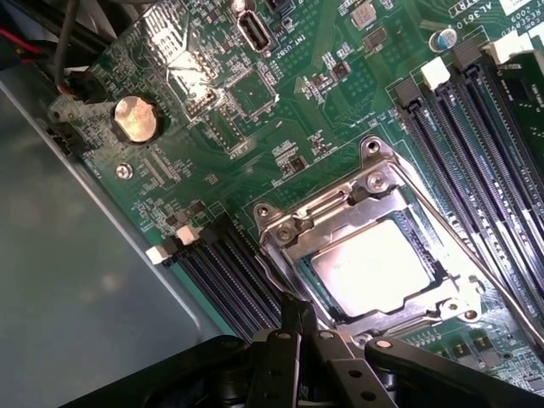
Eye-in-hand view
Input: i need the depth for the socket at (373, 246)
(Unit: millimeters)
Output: 147
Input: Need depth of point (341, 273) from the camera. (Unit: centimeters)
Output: 15
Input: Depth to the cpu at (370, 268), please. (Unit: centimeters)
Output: 15
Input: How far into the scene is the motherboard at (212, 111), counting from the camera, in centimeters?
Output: 15
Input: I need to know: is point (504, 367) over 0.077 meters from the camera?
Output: Yep
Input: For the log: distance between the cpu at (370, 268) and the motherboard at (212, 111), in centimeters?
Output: 10
